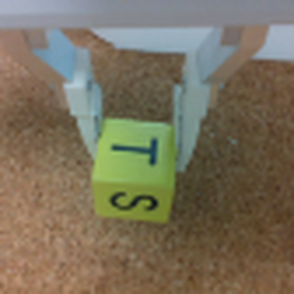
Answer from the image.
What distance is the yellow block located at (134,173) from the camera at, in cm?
About 16.8 cm.
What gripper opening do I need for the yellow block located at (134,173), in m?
About 0.035 m.
